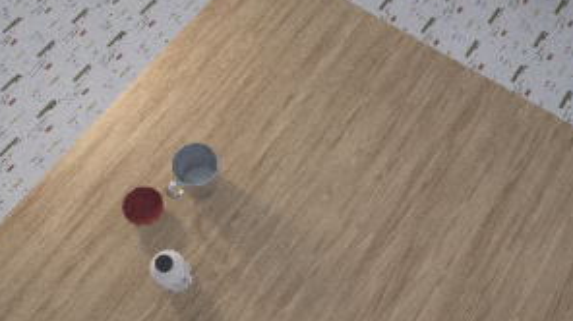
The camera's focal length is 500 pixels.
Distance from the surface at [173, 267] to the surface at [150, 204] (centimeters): 20.0
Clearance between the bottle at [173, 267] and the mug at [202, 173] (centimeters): 11.4
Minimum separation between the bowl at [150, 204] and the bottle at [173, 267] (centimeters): 7.9
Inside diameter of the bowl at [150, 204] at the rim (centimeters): 7.8
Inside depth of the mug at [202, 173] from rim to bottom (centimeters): 9.5
